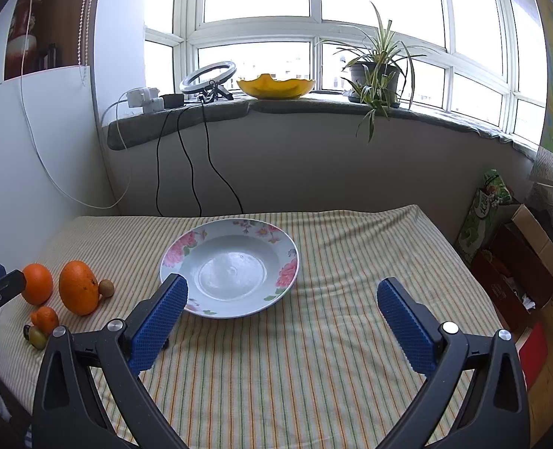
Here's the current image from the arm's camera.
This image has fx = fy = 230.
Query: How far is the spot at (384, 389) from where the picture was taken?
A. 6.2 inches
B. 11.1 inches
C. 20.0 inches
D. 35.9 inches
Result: A.
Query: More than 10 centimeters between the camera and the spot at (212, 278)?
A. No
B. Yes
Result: B.
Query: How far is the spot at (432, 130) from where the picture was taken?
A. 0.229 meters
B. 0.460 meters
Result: B.
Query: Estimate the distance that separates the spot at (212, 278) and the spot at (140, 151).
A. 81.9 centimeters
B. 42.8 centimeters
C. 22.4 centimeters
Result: B.
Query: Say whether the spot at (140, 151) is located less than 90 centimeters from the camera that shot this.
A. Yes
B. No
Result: A.
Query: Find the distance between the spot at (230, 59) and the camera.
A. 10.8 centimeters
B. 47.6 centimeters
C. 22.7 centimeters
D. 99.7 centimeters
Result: D.
